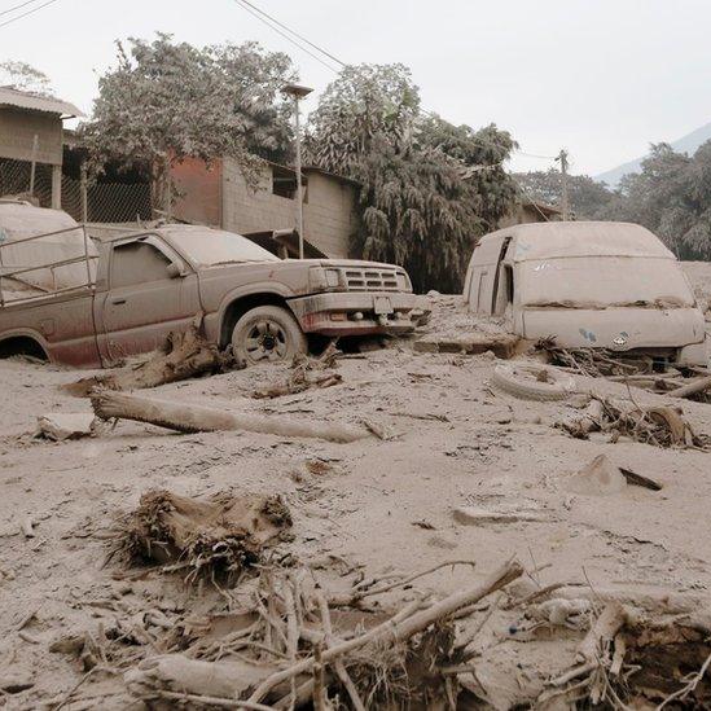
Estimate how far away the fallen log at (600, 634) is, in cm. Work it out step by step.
Endpoints: (620, 603), (585, 663)
Actual size ≈ 21.7 cm
Apparent size = √((620 − 585)² + (663 − 603)²) = 69 px
Focal length ≈ 940 px
Depth = focal length × actual size / apparent size = 940 × 21.7 / 69 = 295.6 cm
